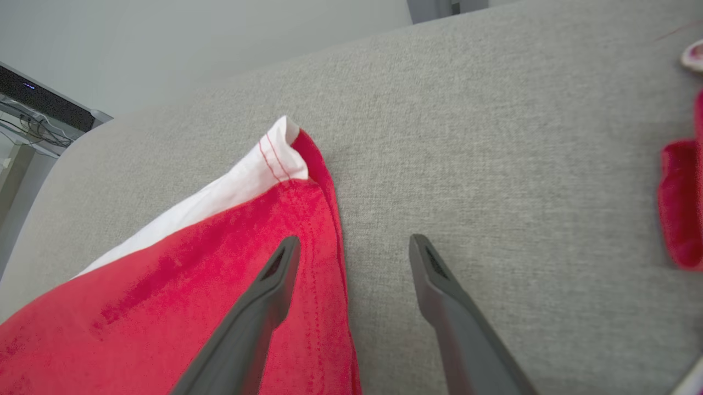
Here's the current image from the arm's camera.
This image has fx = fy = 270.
- Please tell me the depth of the garment seen at [193, 274] as seen from the camera. Give it in cm. No need to be exact. Number only.
= 16
- Please tell me the depth of the point at [595, 57] as seen from the camera. Give it in cm. No need to be exact. Number only.
= 12
- Please tell me the depth of the point at [140, 84] as seen from the camera. Give it in cm. No need to be exact. Number only.
= 66
- Please tell me the depth of the point at [396, 321] as seen from the camera. Give it in cm. No need to be exact. Number only.
= 11
- Please tell me the depth of the point at [496, 314] as seen from the camera. Give it in cm. No need to be exact. Number only.
= 10
